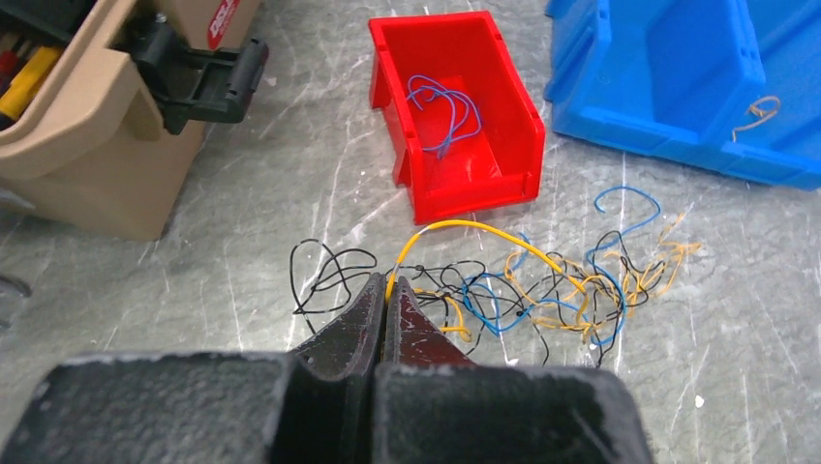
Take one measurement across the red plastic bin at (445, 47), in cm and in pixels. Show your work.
Actual size ≈ 13.1 cm
Edge pixels: (386, 123), (527, 92)
Size in pixels = √((527 − 386)² + (123 − 92)²) = 144 px
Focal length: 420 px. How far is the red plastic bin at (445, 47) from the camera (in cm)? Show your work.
Depth = focal length × actual size / size in pixels = 420 × 13.1 / 144 = 38.2 cm
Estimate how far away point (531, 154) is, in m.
0.363
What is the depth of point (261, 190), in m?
0.373
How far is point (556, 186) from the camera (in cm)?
42.9
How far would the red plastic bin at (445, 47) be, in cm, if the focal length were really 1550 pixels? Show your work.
Depth = focal length × actual size / size in pixels = 1550 × 13.1 / 144 = 141.0 cm
